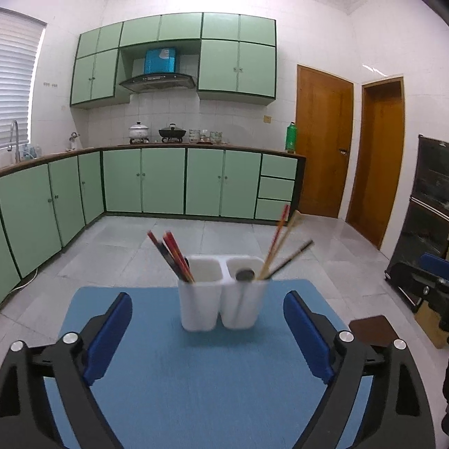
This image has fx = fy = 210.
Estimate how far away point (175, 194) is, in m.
2.107
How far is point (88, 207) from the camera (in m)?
1.816
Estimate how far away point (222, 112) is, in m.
2.168
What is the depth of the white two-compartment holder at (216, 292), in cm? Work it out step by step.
Actual size ≈ 13.8 cm
Edges: (179, 293), (265, 291)
Size in pixels = √((265 − 179)² + (293 − 291)²) = 86 px
Depth = focal length × actual size ÷ size in pixels = 210 × 13.8 ÷ 86 = 33.7 cm
